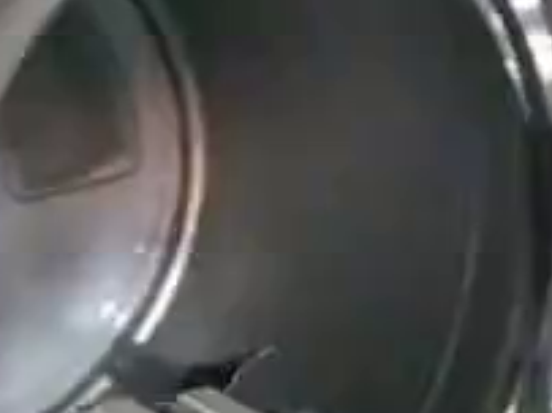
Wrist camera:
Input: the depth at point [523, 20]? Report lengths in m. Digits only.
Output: 0.567
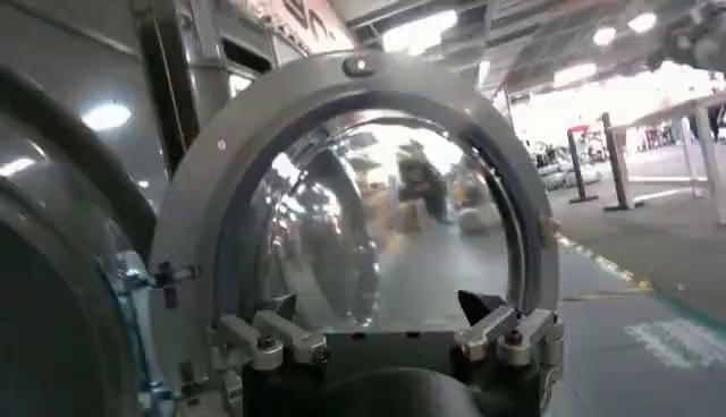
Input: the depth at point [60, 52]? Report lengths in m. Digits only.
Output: 0.335
